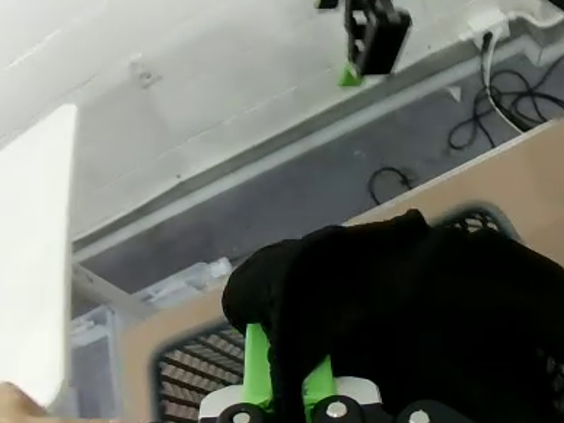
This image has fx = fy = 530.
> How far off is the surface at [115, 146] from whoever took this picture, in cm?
170.3cm.
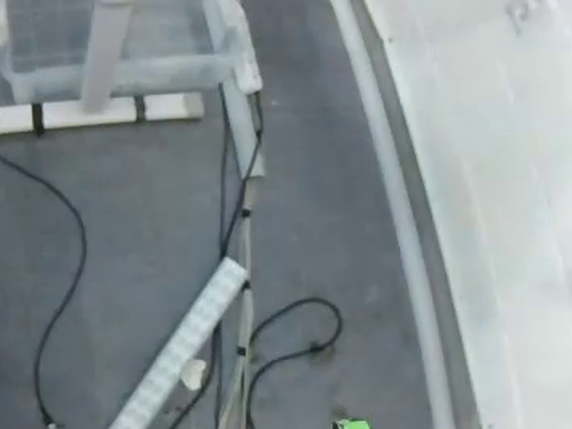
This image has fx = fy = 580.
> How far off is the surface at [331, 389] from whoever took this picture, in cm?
127.2cm.
